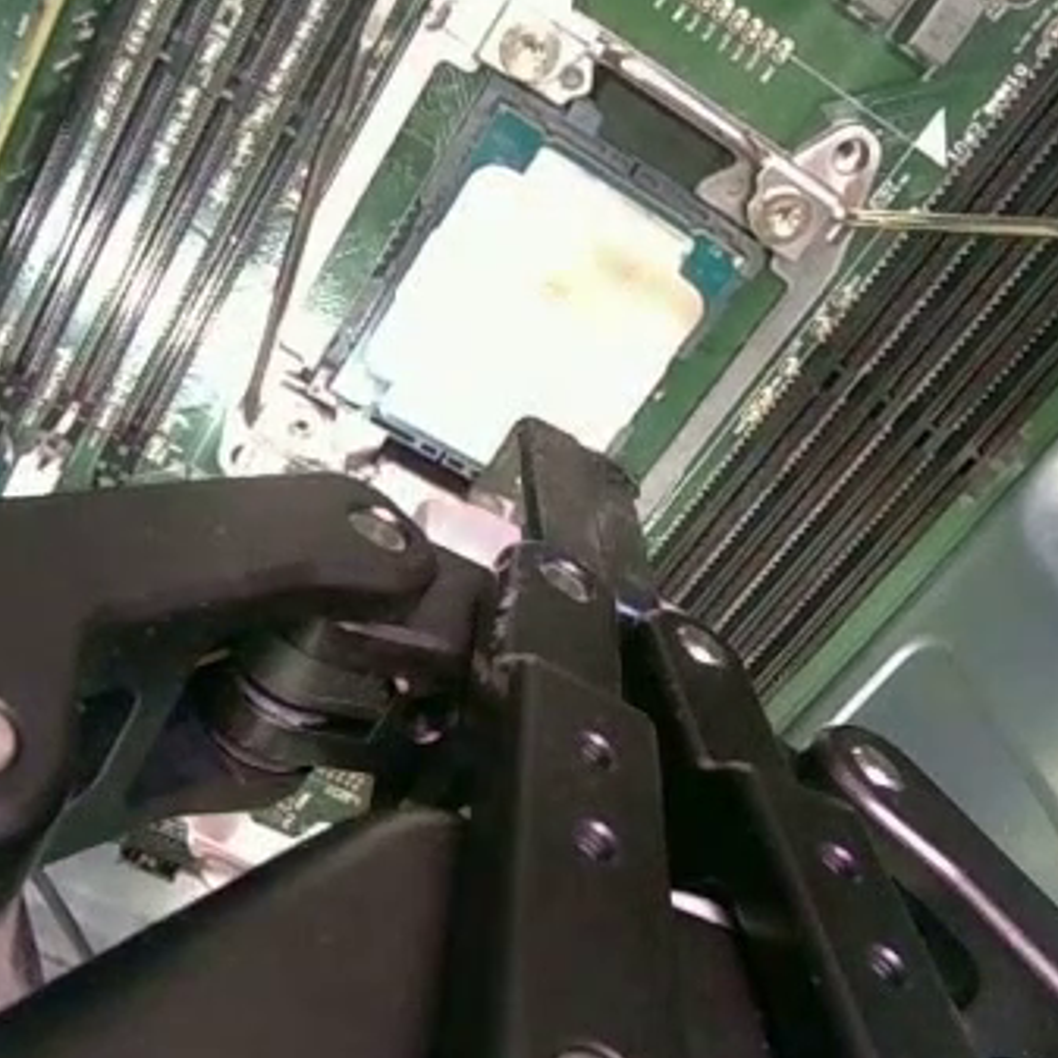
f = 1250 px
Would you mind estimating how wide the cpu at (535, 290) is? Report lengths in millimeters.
About 44 mm.
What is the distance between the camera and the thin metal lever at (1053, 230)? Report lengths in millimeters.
About 193 mm.
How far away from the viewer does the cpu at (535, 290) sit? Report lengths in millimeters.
About 194 mm.
